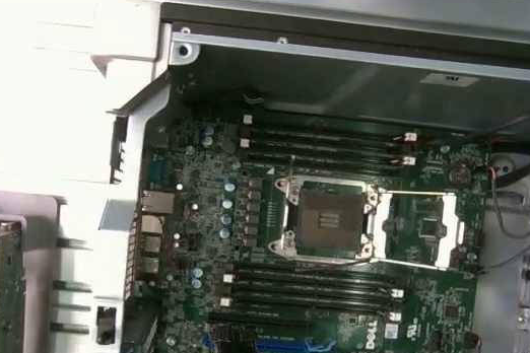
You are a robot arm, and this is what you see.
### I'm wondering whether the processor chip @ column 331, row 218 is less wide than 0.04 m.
no

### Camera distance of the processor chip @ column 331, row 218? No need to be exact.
36 cm

